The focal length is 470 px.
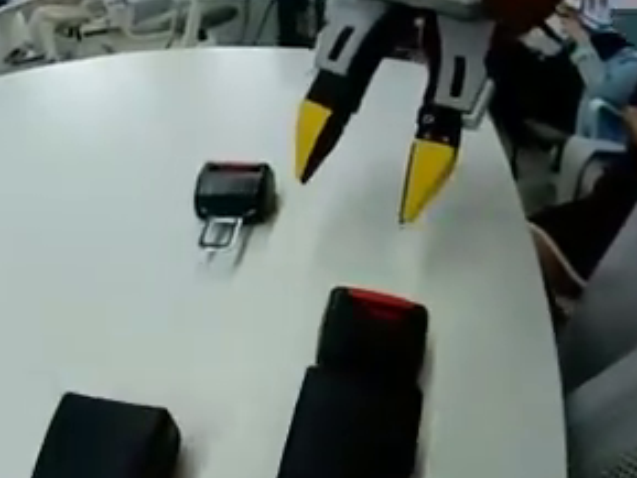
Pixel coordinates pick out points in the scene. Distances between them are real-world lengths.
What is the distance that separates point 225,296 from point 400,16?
20.4 cm

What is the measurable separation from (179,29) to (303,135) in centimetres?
229.5

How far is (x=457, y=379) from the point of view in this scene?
0.227 metres

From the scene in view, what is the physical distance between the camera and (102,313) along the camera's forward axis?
0.242 meters

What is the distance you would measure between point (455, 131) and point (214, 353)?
0.177 meters

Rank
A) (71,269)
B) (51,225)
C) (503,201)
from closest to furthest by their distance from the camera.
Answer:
(71,269)
(51,225)
(503,201)

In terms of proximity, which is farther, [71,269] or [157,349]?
[71,269]

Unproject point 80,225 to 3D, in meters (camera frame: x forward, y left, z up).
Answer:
(0.306, 0.167, 0.016)

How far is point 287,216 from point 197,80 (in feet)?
1.040

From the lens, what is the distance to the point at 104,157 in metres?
0.386

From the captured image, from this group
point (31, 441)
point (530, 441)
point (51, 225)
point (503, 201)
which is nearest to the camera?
point (31, 441)

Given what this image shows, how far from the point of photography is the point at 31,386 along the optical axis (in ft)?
0.655

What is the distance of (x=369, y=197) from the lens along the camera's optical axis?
0.346 m

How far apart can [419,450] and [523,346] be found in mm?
97

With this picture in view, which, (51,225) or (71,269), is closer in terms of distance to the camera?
(71,269)

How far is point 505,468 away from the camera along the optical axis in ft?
0.625

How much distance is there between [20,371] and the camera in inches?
8.12

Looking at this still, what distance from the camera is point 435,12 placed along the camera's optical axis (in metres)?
0.249

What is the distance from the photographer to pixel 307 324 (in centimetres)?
24.6

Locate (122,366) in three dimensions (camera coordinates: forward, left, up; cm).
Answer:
(21.5, 9.9, -6.3)

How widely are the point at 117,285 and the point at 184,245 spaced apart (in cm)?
5.1

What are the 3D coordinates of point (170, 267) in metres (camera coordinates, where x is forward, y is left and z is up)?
(0.274, 0.089, -0.016)

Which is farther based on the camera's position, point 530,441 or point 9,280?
point 9,280
